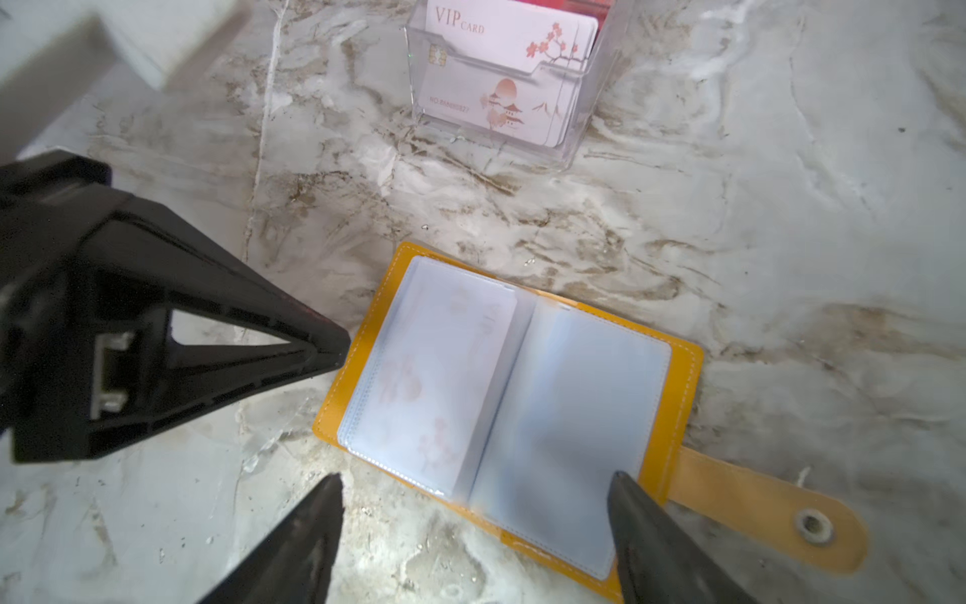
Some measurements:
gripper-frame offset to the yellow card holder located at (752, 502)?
Right by 10.5 centimeters, down by 3.4 centimeters, forward by 1.9 centimeters.
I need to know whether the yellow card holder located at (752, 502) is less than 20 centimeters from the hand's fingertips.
Yep.
